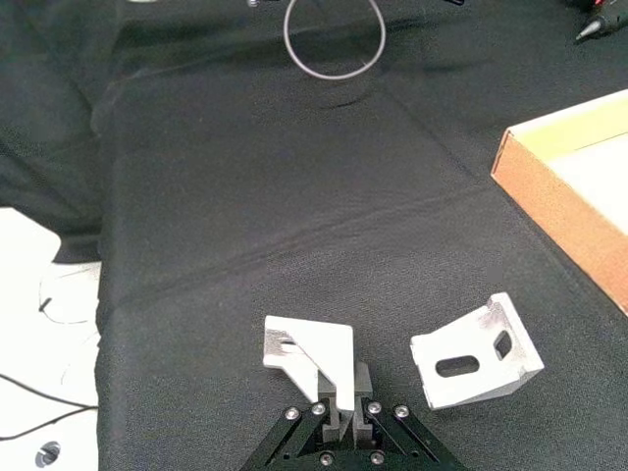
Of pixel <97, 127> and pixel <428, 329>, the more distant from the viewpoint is pixel <97, 127>.
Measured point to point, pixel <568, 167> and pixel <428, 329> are 16.8 centimeters apart.
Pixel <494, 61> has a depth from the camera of 36.5 centimeters.
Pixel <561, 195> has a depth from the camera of 21.8 centimeters.
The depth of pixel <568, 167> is 27.2 centimeters.
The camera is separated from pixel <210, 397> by 19.4 centimeters.
